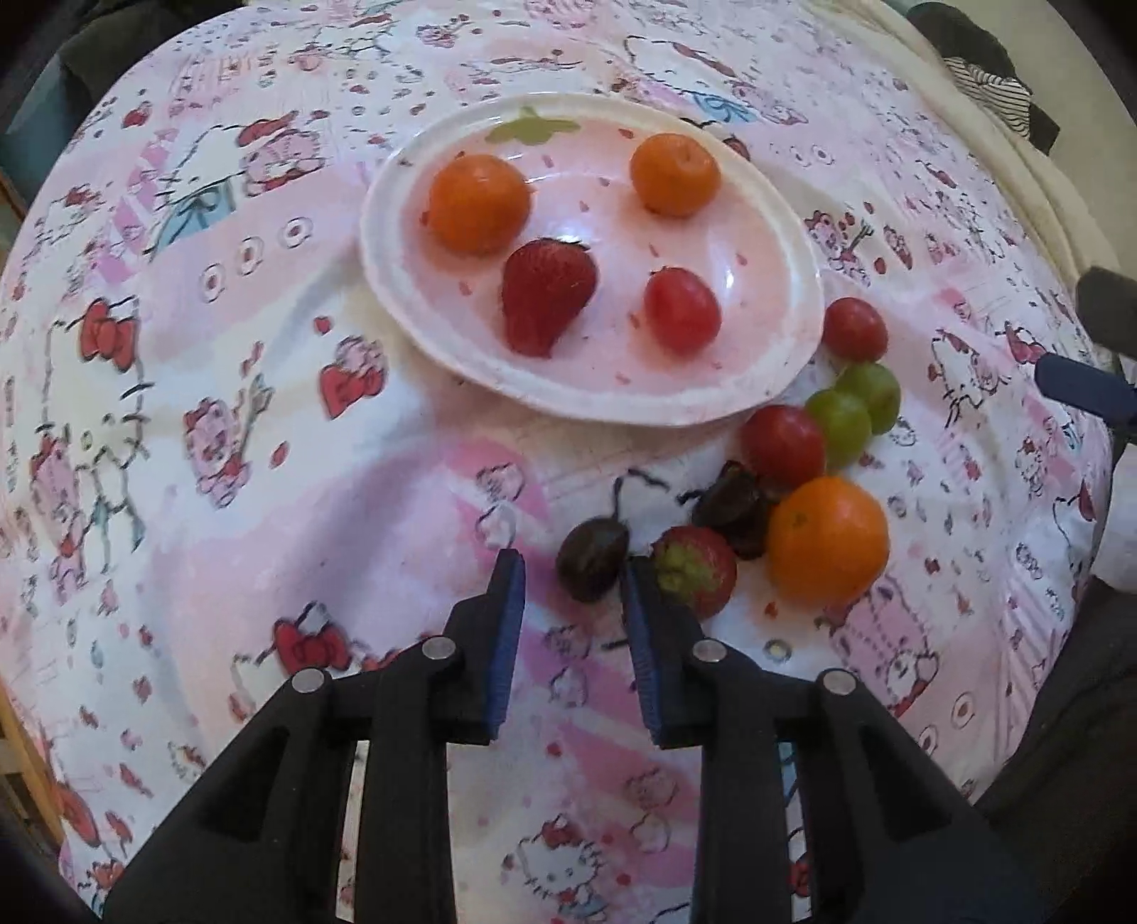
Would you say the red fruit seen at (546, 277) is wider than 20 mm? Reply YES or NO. YES
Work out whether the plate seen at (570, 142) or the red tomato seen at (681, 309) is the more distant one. The plate lies farther out.
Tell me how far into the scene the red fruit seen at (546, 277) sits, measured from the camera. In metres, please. 0.14 m from the camera.
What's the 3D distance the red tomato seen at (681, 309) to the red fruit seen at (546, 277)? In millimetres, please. roughly 50 mm
